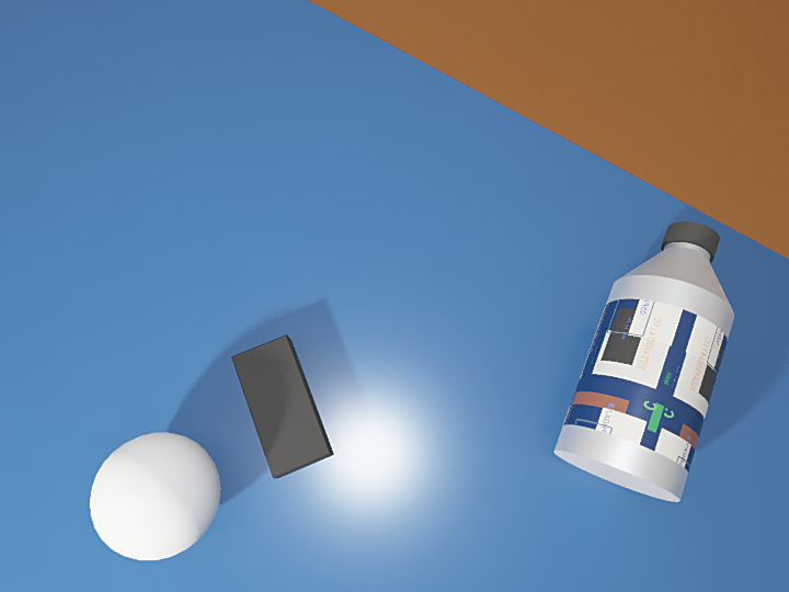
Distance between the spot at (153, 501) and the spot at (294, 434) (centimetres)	8
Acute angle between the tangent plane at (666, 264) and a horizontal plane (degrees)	48
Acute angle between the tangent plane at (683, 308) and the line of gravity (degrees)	84
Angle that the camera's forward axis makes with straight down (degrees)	16
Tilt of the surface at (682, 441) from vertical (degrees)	58
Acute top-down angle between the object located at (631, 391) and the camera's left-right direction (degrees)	66
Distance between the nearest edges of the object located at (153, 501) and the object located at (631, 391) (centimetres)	19
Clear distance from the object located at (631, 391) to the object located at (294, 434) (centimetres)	13
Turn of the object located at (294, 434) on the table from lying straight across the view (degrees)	68
